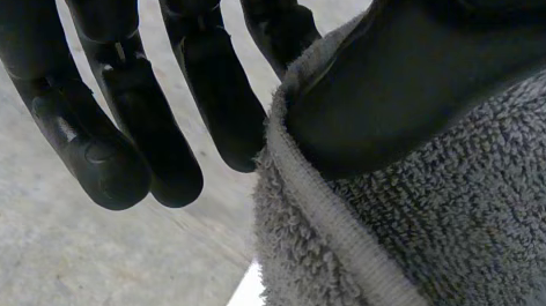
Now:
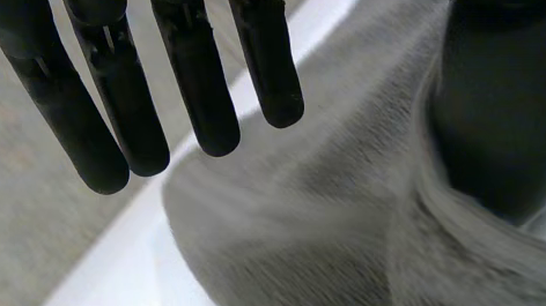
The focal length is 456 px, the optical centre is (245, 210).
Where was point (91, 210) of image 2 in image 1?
out of view
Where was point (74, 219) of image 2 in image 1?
out of view
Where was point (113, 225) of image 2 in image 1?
out of view
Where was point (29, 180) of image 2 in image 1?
out of view
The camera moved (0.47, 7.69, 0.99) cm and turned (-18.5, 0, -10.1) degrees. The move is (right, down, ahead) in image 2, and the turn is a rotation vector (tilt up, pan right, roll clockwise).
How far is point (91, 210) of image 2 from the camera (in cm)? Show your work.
In image 1: out of view, so can't triangulate
Depth ≈ 61.4 cm
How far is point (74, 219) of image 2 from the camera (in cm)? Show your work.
In image 1: out of view, so can't triangulate
Depth ≈ 60.9 cm
